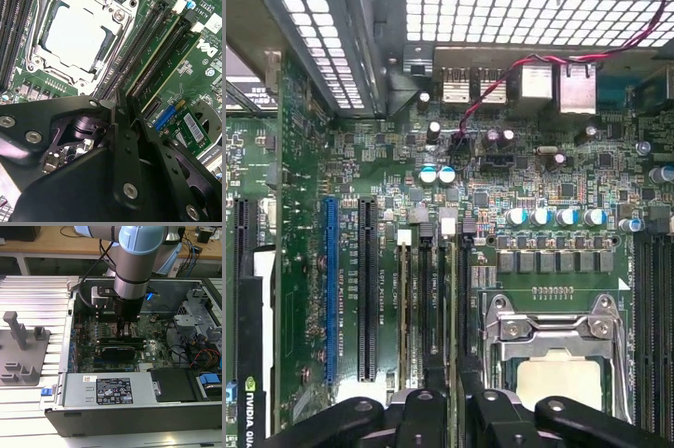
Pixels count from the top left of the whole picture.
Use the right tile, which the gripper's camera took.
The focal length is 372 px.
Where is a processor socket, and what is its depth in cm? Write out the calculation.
Location: (559, 365)
Edges: (517, 379), (600, 379)
Span in the image = 600 - 517 = 83 px
True span ≈ 4.2 cm
Depth = focal length · true span / span in the image = 372 · 4.2 / 83 = 18.8 cm
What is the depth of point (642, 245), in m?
0.19
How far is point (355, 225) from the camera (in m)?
0.19
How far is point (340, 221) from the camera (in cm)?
18.9
